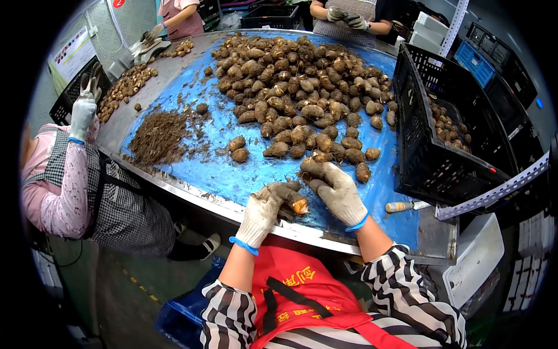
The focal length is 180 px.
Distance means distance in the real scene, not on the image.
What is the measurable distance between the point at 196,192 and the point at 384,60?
1.128 metres

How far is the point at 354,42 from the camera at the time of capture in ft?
2.511

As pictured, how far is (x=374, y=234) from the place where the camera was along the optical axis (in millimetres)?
310

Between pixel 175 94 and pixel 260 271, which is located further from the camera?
pixel 175 94

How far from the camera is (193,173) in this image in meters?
0.447

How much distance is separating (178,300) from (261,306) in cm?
43.0

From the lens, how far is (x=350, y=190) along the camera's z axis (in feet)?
0.997

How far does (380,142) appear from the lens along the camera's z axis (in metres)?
0.506

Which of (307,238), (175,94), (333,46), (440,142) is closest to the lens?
(440,142)

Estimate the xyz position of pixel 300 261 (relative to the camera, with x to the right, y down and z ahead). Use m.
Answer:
(0.026, 0.236, 0.457)

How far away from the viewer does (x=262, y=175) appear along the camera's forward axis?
0.450 meters

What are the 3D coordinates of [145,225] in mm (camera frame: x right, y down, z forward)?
(-567, 191, 503)

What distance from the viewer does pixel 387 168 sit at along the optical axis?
1.506ft

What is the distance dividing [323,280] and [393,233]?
22.8 cm

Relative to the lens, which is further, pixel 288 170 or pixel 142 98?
pixel 142 98

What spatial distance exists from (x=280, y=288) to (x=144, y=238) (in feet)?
1.810

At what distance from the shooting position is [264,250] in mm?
516

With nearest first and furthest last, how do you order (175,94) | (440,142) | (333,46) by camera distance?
(440,142), (175,94), (333,46)

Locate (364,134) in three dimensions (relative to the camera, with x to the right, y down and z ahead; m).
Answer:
(0.232, -0.135, 0.520)

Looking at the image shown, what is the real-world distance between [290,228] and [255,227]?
10.9 cm

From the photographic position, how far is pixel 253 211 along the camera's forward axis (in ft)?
1.049

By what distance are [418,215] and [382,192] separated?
0.475 ft

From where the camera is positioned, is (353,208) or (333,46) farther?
(333,46)
